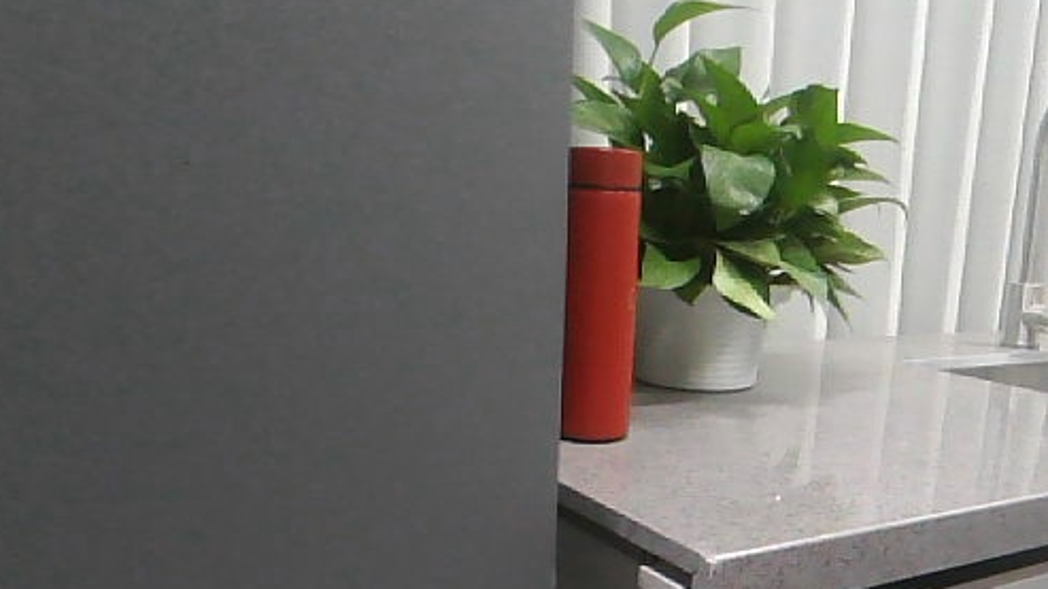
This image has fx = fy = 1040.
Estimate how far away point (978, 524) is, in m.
0.758
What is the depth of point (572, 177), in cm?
81.7
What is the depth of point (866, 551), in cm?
68.6
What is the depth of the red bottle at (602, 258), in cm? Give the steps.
True size ≈ 23.7 cm
Opposite edges: (597, 441), (606, 150)
Size in the image = sqrt((606 - 597)^2 + (441 - 150)^2) = 291 px
Depth = focal length * true size / size in the image = 1040 * 23.7 / 291 = 84.7 cm
